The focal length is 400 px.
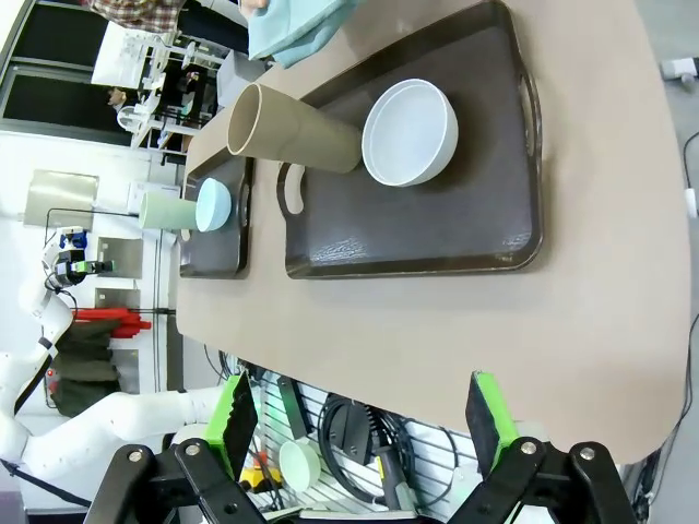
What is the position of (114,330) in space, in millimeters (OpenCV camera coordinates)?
(-2415, 607, 3534)

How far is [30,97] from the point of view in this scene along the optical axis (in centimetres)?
297.8

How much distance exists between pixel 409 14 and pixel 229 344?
2.289 ft

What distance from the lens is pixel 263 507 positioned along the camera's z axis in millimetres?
873

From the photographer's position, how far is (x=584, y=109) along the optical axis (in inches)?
11.52

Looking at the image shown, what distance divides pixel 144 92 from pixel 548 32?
337.7 centimetres

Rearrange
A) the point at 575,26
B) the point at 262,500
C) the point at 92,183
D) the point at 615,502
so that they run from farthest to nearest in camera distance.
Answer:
the point at 92,183 > the point at 262,500 > the point at 575,26 > the point at 615,502

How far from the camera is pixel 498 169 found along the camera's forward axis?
360 mm

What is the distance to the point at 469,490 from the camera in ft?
1.683

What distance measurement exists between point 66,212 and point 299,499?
3.932m

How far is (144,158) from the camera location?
393.0 cm

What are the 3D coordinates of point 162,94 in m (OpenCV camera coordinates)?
(-1.553, -1.454, 2.798)

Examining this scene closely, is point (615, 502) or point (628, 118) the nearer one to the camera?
point (615, 502)

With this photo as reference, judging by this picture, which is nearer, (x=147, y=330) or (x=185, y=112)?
(x=185, y=112)

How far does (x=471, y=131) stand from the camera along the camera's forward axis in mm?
384

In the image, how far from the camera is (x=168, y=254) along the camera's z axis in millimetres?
4076

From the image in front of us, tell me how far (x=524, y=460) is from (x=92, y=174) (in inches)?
180.09

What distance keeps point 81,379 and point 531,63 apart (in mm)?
4246

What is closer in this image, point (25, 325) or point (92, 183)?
point (25, 325)

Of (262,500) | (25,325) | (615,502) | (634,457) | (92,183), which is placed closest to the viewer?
(615,502)

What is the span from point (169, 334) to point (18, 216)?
6.952 ft

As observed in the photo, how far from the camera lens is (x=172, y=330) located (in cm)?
398.0

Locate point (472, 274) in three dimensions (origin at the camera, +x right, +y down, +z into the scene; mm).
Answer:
(121, 4, 382)
